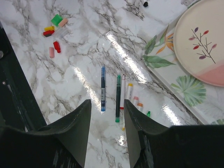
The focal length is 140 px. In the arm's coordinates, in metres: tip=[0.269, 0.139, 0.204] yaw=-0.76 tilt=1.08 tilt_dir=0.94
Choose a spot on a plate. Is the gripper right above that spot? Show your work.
Plate: pixel (206, 45)
Spot straight below the gripper: (128, 107)
Offset right in the picture ≈ 0.177 m
Offset up in the picture ≈ 0.128 m
Picture right, in the arm's axes = (cos(yaw), sin(yaw)) = (cos(-0.76), sin(-0.76)) = (0.725, -0.689)
Picture up, in the arm's axes = (-sin(yaw), cos(yaw)) = (0.689, 0.725)
Move = offset right × picture right + offset up × picture up = 0.177 × (0.725, -0.689) + 0.128 × (0.689, 0.725) = (0.217, -0.029) m
Target = tip + move = (0.269, 0.139) + (0.217, -0.029) = (0.486, 0.110) m
Length of the move = √(0.217² + (-0.029)²) = 0.219 m
Lined up (within 0.02 m)? 0.219 ≥ 0.02, so no
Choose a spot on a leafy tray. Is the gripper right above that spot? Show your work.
Leafy tray: pixel (164, 66)
Spot straight below the gripper: (128, 107)
Offset right in the picture ≈ 0.088 m
Offset up in the picture ≈ 0.092 m
Picture right, in the arm's axes = (cos(yaw), sin(yaw)) = (cos(-0.76), sin(-0.76)) = (0.725, -0.689)
Picture up, in the arm's axes = (-sin(yaw), cos(yaw)) = (0.689, 0.725)
Move = offset right × picture right + offset up × picture up = 0.088 × (0.725, -0.689) + 0.092 × (0.689, 0.725) = (0.127, 0.006) m
Target = tip + move = (0.269, 0.139) + (0.127, 0.006) = (0.396, 0.145) m
Length of the move = √(0.127² + 0.006²) = 0.127 m
Lined up (within 0.02 m)? 0.127 ≥ 0.02, so no
